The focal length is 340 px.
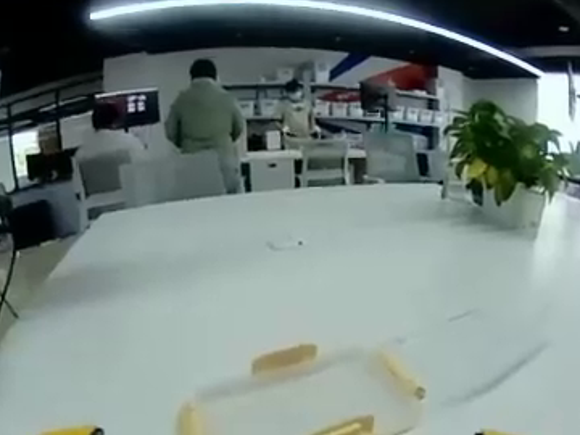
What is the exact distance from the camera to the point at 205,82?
8.322 feet

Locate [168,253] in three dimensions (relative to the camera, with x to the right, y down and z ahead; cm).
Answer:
(-24.0, 6.6, 63.9)

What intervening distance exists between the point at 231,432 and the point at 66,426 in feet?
0.514

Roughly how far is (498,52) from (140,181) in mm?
6069

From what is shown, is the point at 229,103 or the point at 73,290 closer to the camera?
the point at 73,290

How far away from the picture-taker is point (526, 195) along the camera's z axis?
2.334 ft

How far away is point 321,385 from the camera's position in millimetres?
277

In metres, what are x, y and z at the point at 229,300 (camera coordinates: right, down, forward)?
(-0.082, 0.111, 0.445)

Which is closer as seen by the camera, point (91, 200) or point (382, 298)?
point (382, 298)

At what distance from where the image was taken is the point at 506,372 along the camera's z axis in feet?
0.874

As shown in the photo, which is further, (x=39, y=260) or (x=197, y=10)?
(x=197, y=10)

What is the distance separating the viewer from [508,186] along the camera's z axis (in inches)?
28.41

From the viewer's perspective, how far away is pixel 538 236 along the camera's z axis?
2.363 ft

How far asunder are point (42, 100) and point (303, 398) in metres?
6.283

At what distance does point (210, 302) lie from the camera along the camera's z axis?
0.439m

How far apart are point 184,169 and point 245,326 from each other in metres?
1.239

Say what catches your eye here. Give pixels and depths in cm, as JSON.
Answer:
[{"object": "white table", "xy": [313, 281], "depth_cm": 49.4}]

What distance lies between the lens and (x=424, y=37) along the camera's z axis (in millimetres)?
5170
